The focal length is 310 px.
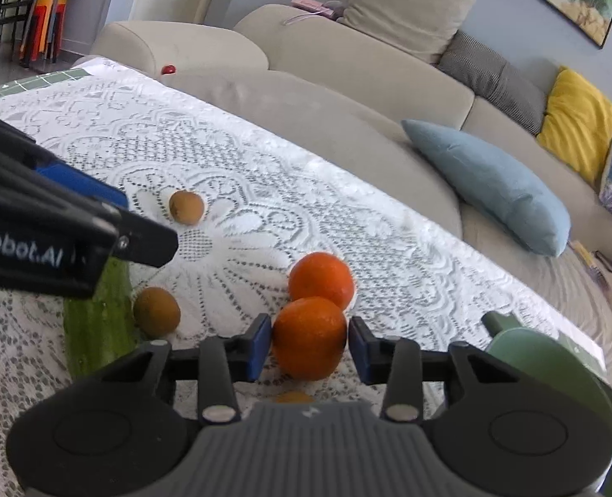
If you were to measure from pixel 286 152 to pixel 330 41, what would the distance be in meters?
0.879

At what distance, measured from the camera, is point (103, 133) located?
28.5 centimetres

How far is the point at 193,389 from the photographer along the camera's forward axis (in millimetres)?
134

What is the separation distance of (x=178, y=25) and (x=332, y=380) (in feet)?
3.381

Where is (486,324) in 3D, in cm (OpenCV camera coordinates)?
(9.7, 4.1, 14.5)

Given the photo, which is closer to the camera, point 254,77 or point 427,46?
point 254,77

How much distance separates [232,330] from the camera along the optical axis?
179 mm

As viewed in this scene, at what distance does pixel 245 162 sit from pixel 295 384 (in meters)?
0.260

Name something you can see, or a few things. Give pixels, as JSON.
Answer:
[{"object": "white lace cloth", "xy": [241, 147]}]

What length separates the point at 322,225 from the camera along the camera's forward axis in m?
0.306

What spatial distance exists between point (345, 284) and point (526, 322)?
303 millimetres

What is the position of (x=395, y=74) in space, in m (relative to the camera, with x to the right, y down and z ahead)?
(0.324, -0.631, 0.978)

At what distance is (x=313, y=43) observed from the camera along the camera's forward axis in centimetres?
100.3

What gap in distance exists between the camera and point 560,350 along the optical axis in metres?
0.148

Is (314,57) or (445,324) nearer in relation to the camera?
(445,324)

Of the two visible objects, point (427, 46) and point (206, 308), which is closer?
point (206, 308)

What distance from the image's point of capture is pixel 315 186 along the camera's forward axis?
364 mm

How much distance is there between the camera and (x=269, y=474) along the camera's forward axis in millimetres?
38
